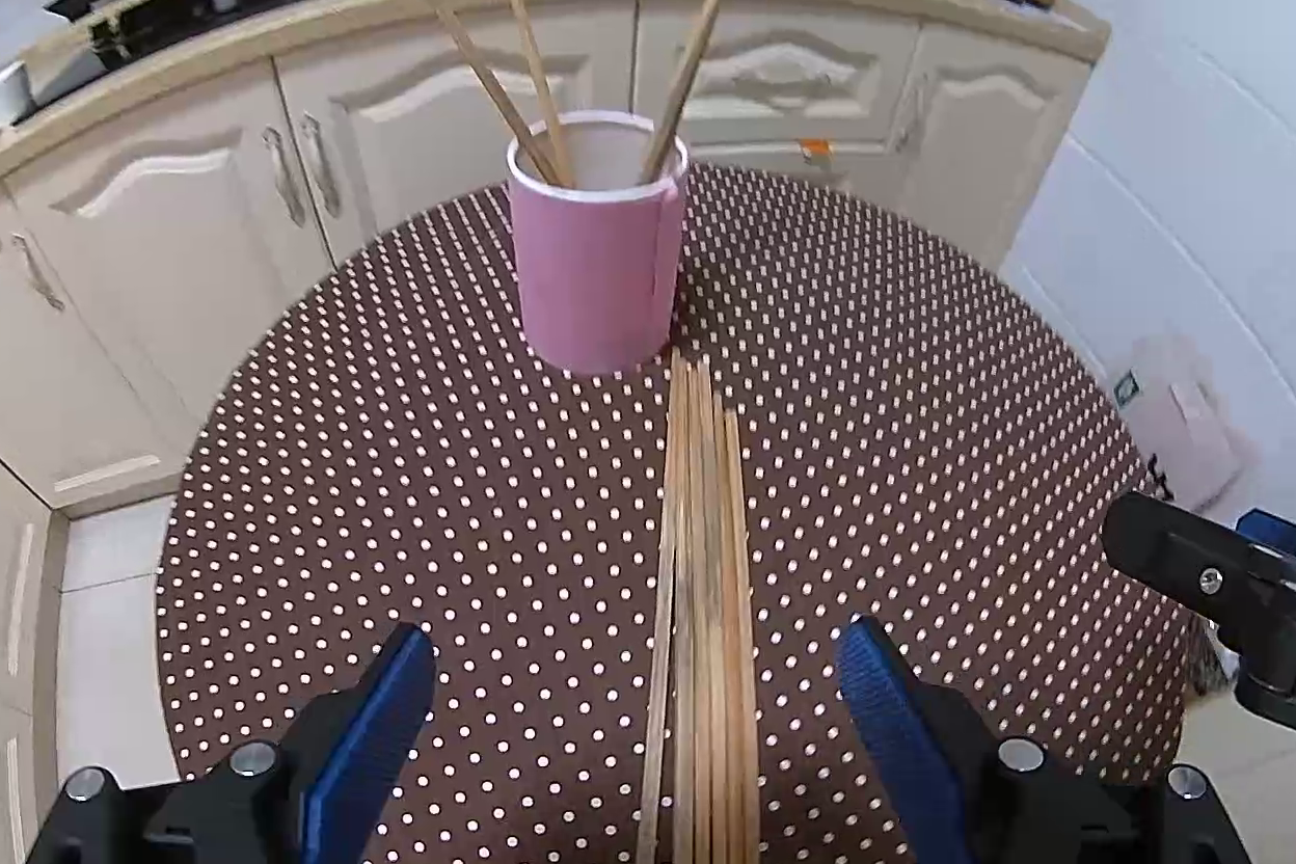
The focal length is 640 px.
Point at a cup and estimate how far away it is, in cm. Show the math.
Location: (595, 257)
Endpoints: (513, 244), (683, 239)
Span in pixels = √((683 - 513)² + (244 - 239)²) = 170 px
Actual span ≈ 7.6 cm
Distance from the camera = focal length × actual span / span in pixels = 640 × 7.6 / 170 = 28.6 cm
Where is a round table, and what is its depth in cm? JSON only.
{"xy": [944, 400], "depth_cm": 33.2}
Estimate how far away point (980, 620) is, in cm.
26.0
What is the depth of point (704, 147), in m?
0.775
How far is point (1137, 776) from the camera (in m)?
0.212
